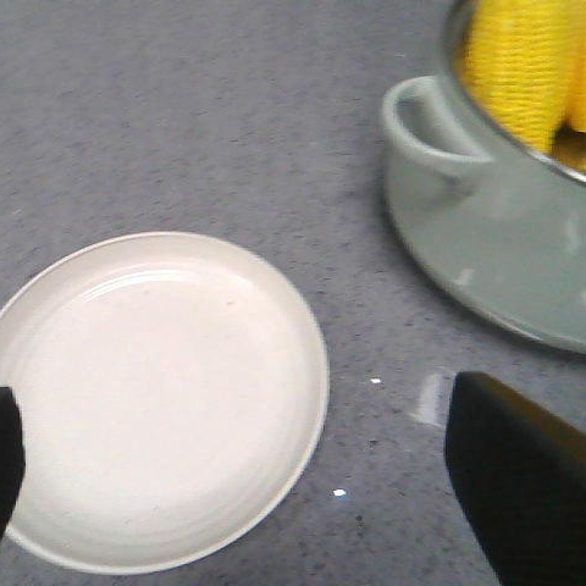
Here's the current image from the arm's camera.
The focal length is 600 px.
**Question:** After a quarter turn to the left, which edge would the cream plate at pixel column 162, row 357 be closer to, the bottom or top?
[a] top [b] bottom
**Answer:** b

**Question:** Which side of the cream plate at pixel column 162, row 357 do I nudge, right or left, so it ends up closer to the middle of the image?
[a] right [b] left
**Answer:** b

